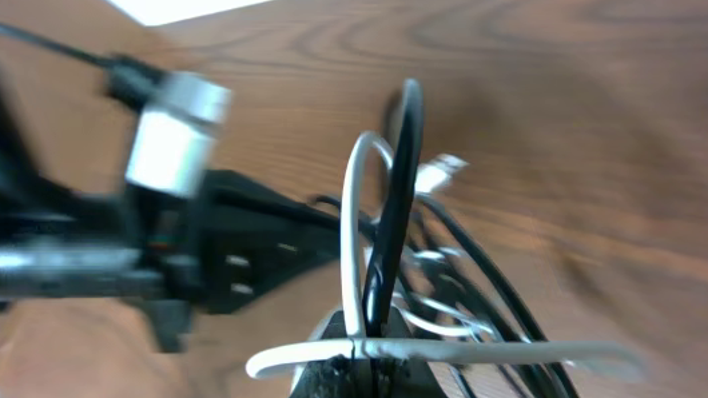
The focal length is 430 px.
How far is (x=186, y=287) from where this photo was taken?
203 millimetres

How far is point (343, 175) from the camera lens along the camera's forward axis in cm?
51.9

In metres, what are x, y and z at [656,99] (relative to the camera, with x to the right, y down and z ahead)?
(0.256, -0.084, 0.361)

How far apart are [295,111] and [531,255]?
369 mm

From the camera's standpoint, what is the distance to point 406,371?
6.7 centimetres

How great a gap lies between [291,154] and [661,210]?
1.346ft

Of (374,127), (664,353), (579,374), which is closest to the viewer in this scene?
(664,353)

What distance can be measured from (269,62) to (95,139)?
1.621 feet

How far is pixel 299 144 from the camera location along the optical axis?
1.890 ft

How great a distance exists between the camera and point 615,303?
331 millimetres

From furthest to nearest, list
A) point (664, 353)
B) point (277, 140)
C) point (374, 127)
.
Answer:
point (277, 140) → point (374, 127) → point (664, 353)

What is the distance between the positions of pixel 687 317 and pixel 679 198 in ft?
0.29

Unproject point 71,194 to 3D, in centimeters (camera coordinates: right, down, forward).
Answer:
(-14.7, -0.2, 22.4)

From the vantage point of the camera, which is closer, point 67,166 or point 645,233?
point 645,233

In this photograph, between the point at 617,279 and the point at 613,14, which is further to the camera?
the point at 613,14

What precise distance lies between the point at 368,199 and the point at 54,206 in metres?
0.32

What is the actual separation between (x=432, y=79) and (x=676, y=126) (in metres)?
0.24

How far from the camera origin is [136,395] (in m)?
0.59

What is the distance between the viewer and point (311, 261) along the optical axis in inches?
9.53

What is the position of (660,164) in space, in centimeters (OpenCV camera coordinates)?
(24.7, -2.8, 34.5)

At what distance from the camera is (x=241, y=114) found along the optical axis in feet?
2.20

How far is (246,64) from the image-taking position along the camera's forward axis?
27.86 inches
